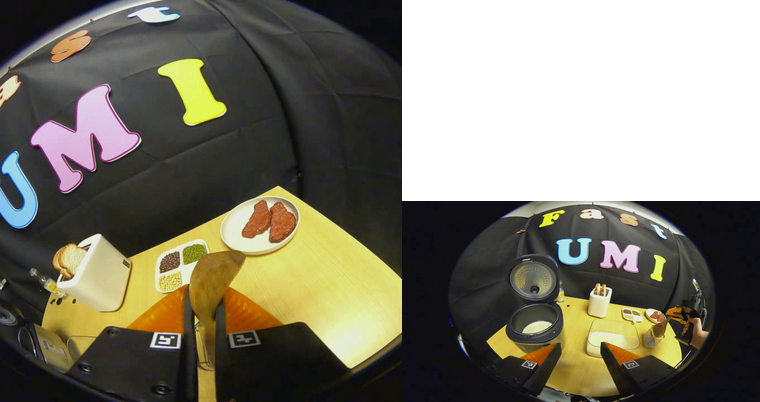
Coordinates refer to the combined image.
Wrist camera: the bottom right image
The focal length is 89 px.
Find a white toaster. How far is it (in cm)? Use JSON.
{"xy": [599, 303], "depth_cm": 51.2}
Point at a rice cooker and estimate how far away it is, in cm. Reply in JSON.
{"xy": [533, 329], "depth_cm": 34.6}
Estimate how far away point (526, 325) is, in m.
0.36
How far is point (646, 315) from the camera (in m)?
0.56
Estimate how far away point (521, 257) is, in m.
0.21
